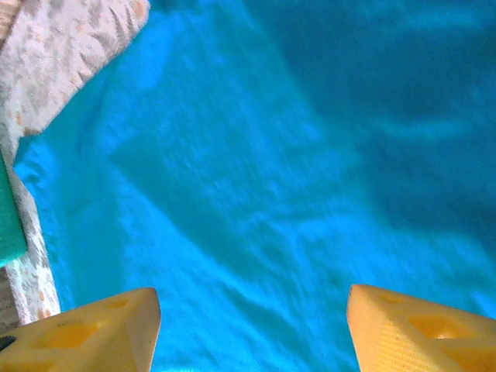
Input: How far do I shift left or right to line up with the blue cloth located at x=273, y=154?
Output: 1.5 centimetres right
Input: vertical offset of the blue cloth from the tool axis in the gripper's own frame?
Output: 0.6 centimetres up
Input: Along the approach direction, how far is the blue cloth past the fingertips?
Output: 11.8 centimetres
